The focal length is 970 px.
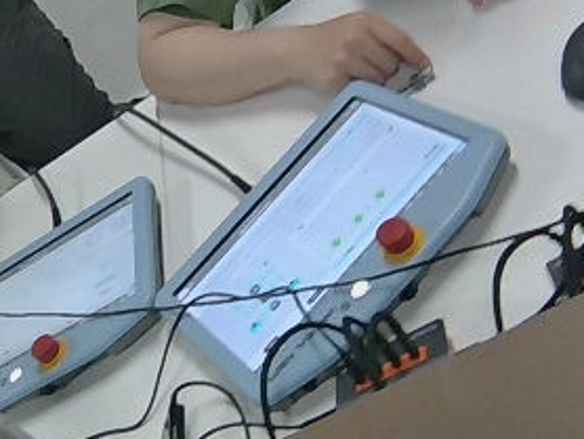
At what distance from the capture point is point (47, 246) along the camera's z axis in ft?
3.575

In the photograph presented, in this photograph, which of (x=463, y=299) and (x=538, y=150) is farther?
(x=538, y=150)

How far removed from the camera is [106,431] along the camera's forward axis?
0.885m

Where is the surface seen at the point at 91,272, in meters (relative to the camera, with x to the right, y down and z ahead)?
(-0.212, 0.055, 1.009)

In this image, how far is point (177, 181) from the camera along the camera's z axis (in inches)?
42.56

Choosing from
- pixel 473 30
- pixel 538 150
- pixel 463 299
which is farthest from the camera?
pixel 473 30

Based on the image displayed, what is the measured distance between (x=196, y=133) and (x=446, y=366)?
59.2 centimetres

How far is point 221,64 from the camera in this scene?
1072 millimetres

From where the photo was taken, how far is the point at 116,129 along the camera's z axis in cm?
123.8

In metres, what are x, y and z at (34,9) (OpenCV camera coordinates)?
(-0.425, -0.349, 1.578)

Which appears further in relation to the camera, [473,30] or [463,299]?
[473,30]

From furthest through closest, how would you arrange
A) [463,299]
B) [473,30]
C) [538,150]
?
1. [473,30]
2. [538,150]
3. [463,299]

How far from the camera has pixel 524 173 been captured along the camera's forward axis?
80.4 cm

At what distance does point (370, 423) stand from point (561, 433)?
0.116m

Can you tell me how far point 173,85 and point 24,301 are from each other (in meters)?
0.302

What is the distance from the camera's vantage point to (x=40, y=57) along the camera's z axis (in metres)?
1.484

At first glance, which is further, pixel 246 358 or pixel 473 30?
pixel 473 30

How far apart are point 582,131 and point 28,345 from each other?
1.878 ft

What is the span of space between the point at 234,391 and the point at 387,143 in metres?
0.255

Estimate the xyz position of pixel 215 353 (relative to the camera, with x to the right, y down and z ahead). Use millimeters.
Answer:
(-65, 114, 819)

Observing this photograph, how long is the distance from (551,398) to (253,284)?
1.161 feet

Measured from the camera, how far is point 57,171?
49.29 inches

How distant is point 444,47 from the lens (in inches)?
37.99
